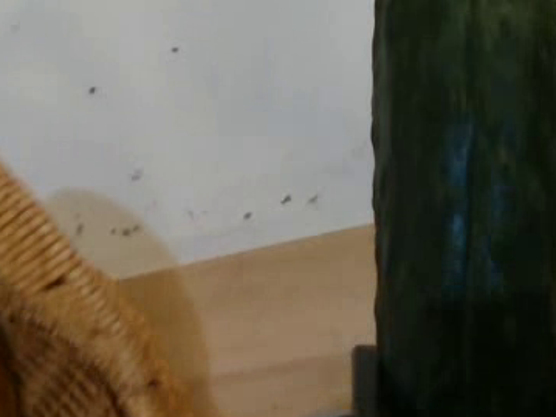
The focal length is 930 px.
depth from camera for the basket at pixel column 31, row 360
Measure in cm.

38 cm

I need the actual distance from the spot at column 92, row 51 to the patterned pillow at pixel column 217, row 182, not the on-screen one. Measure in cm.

I don't see the patterned pillow anywhere in the frame.

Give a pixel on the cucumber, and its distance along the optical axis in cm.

column 473, row 205, 14 cm

